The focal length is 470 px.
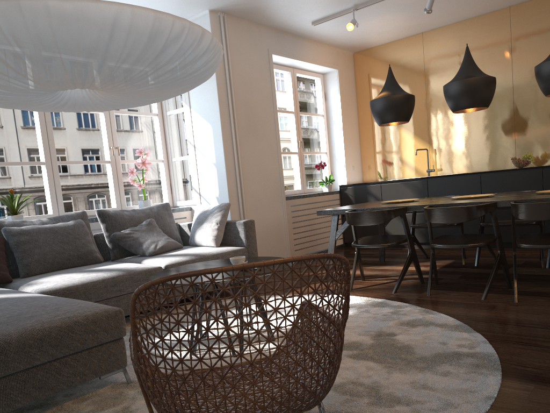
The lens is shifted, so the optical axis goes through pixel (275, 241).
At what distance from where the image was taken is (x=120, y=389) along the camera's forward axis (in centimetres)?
233

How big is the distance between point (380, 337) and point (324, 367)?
136cm

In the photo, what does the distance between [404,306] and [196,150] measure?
3.01 m

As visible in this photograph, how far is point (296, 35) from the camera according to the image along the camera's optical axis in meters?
5.92

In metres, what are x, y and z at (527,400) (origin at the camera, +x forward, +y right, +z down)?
(1.85, 0.98, 0.62)

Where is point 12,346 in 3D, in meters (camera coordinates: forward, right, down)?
(1.96, -1.08, 0.43)

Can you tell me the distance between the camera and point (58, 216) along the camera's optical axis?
13.4 ft

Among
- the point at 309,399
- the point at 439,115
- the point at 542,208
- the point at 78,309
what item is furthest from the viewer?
the point at 439,115

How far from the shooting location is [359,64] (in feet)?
22.8

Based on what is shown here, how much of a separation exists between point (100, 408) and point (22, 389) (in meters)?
0.34

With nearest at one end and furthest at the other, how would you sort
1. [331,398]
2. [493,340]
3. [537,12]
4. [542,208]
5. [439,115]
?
[331,398], [493,340], [542,208], [537,12], [439,115]

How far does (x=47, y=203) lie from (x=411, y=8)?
1269 inches

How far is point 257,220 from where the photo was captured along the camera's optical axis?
5.40m

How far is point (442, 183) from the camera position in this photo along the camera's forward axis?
5720mm

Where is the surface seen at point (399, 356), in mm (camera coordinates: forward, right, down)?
(2431, 636, 583)

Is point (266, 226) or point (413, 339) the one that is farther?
point (266, 226)

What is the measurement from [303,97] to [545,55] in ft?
160

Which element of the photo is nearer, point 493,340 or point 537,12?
point 493,340

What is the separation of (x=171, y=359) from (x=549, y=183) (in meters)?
4.95

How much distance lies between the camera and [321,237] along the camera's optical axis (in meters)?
6.35

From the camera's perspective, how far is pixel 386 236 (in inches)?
165

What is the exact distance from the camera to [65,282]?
322 centimetres

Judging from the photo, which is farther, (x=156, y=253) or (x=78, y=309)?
(x=156, y=253)
